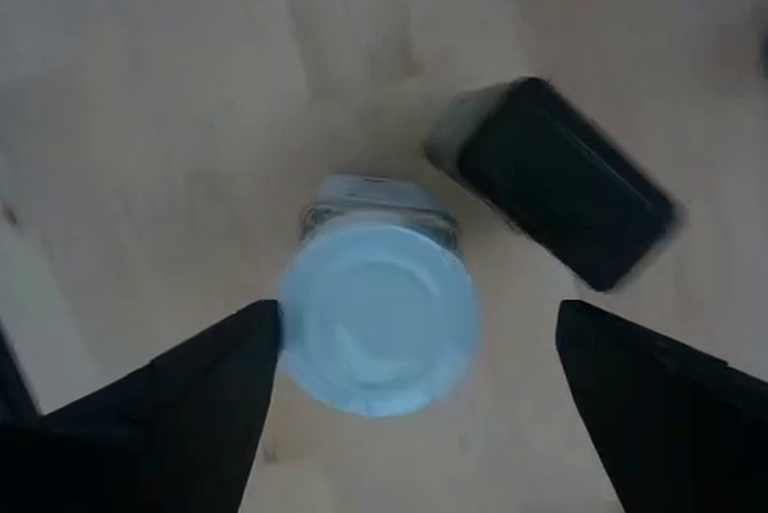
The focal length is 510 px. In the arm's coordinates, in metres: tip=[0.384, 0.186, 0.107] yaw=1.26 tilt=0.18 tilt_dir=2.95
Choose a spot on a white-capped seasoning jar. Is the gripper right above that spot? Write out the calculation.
White-capped seasoning jar: at (378, 312)
Going straight down, the gripper lands at: (422, 320)
Offset right in the image ≈ -0.009 m
Offset up in the image ≈ 0.003 m
Image right, in the arm's axes = (cos(yaw), sin(yaw)) = (cos(1.26), sin(1.26)) = (0.306, 0.952)
Image up, in the arm's axes = (-sin(yaw), cos(yaw)) = (-0.952, 0.306)
Move = offset right * image right + offset up * image up = -0.009 * (0.306, 0.952) + 0.003 * (-0.952, 0.306) = (-0.006, -0.008) m
New position = tip + move = (0.384, 0.186) + (-0.006, -0.008) = (0.378, 0.178) m
Distance to move = sqrt((-0.006)^2 + (-0.008)^2) = 0.010 m
Lined up (within 0.02 m)? 0.010 < 0.02, so yes
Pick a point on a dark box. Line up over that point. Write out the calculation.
Dark box: at (552, 181)
Going straight down, the gripper lands at: (422, 320)
Offset right in the image ≈ 0.033 m
Offset up in the image ≈ 0.027 m
Image right, in the arm's axes = (cos(yaw), sin(yaw)) = (cos(1.26), sin(1.26)) = (0.306, 0.952)
Image up, in the arm's axes = (-sin(yaw), cos(yaw)) = (-0.952, 0.306)
Move = offset right * image right + offset up * image up = 0.033 * (0.306, 0.952) + 0.027 * (-0.952, 0.306) = (-0.016, 0.040) m
New position = tip + move = (0.384, 0.186) + (-0.016, 0.040) = (0.368, 0.226) m
Distance to move = sqrt((-0.016)^2 + 0.040^2) = 0.043 m
Already lined up (within 0.02 m)? 0.043 >= 0.02, so no
